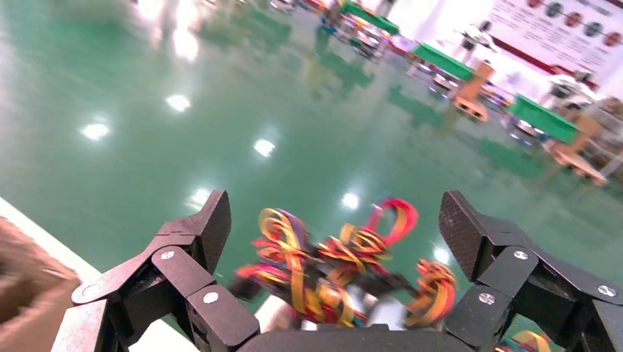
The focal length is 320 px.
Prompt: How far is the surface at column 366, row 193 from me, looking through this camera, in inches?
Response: Approx. 81.6 in.

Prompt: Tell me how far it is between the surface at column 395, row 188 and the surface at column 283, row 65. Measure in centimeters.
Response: Approx. 169.3 cm.

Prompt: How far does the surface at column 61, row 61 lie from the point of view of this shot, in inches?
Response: Approx. 78.2 in.

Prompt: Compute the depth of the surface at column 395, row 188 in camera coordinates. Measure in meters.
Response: Approx. 2.234 m.

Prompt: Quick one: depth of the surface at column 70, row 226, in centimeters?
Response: Approx. 126.0 cm.

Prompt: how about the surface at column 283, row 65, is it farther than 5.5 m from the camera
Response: No.

